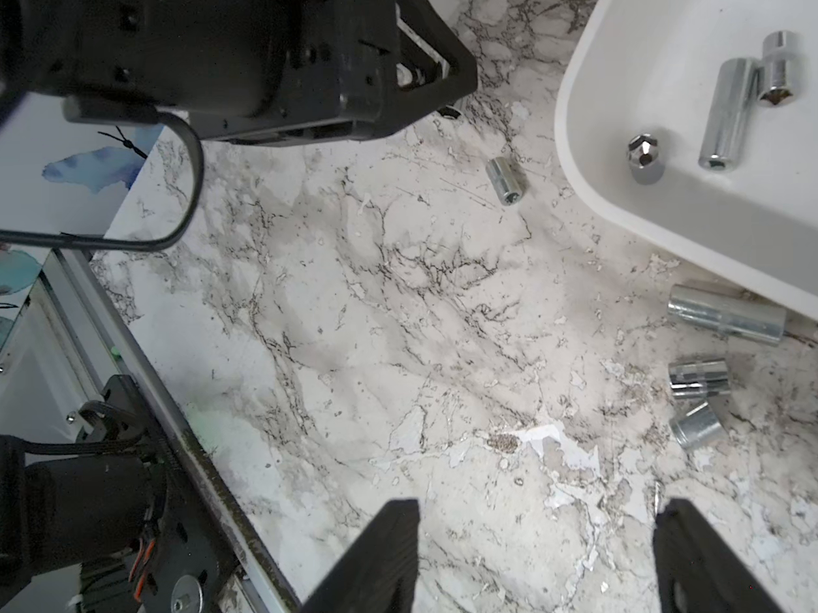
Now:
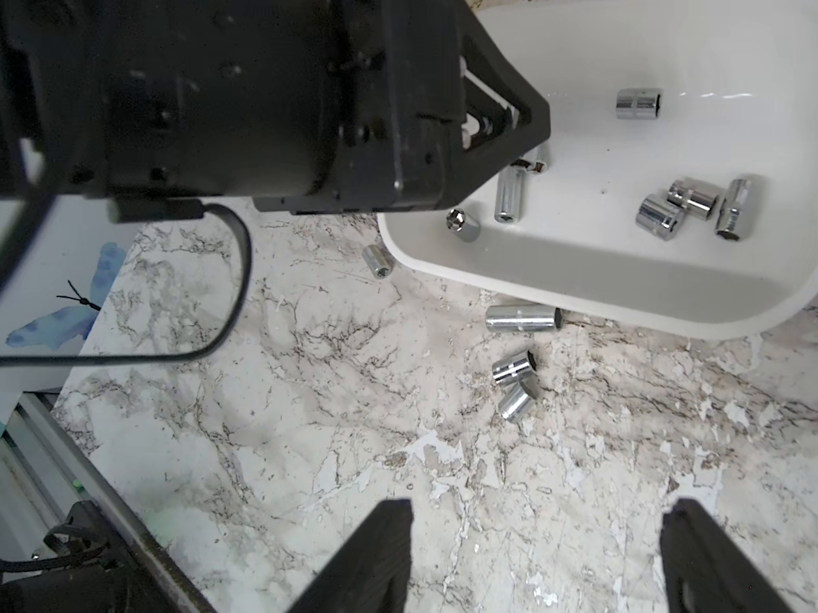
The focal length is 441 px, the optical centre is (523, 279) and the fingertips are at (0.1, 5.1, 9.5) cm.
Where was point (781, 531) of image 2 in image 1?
out of view
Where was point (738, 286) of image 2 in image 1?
out of view
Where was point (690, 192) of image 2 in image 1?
out of view
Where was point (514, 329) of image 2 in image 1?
[708, 325]
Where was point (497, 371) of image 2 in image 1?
[680, 378]
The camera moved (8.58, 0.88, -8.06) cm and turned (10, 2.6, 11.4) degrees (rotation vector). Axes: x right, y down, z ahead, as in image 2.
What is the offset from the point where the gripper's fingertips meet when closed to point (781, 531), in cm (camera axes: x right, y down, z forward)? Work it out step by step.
Match in image 1: out of view, so can't triangulate
Depth ≈ 20.7 cm
Right of the camera ≈ 12.1 cm
Down from the camera ≈ 11.1 cm
Offset = (right, down, depth) - fingertips = (12.1, 11.1, 20.7) - (0.1, 5.1, 9.5) = (12.0, 6.0, 11.2) cm
Between the fingers? no
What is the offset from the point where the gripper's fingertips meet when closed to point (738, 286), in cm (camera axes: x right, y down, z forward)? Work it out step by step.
Match in image 1: out of view, so can't triangulate
Depth ≈ 23.9 cm
Right of the camera = (x - centre x) * depth / focal length = (738 - 523) * 23.9 / 441 = 11.7 cm
Down from the camera = (y - centre y) * depth / focal length = (286 - 279) * 23.9 / 441 = 0.4 cm
Offset = (right, down, depth) - fingertips = (11.7, 0.4, 23.9) - (0.1, 5.1, 9.5) = (11.6, -4.7, 14.4) cm
Between the fingers? no
